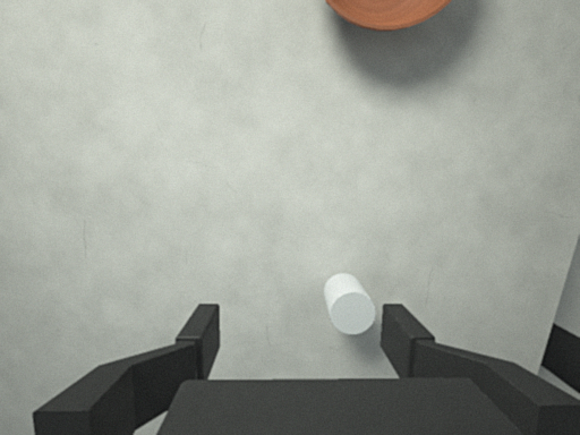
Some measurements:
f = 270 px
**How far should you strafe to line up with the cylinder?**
right: 53 mm

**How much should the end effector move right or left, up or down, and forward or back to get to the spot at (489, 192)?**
right: 210 mm, up: 58 mm, forward: 155 mm

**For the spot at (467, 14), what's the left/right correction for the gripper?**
right: 170 mm

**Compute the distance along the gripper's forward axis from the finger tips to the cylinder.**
about 113 mm

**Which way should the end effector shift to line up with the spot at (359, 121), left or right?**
right

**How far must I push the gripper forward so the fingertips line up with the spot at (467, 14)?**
about 155 mm

